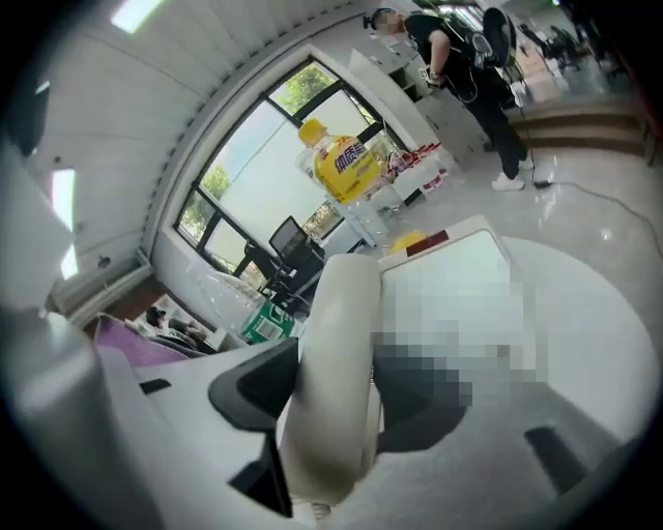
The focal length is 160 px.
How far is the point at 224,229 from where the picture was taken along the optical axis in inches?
90.34

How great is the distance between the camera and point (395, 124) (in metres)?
1.611

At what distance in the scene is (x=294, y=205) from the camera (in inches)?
88.44

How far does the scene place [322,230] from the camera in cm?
242.9

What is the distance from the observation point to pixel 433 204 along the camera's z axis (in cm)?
149.7

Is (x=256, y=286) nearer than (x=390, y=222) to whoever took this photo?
No

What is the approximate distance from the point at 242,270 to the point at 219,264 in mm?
504

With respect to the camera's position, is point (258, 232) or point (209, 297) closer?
point (209, 297)

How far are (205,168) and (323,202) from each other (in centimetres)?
203.5

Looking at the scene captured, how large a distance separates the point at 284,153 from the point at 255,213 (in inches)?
39.62

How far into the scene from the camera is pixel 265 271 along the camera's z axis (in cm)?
203.2

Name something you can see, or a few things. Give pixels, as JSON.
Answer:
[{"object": "desk phone", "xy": [456, 263]}, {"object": "handset", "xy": [337, 310]}]

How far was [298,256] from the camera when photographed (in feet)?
6.244

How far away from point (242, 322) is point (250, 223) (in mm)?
2513

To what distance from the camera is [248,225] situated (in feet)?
7.526

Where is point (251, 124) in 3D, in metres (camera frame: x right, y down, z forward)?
(-1.227, -2.039, 1.723)

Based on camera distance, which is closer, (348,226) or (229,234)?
(348,226)

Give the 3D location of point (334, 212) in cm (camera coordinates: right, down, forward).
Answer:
(1.2, -74.5, 234.5)
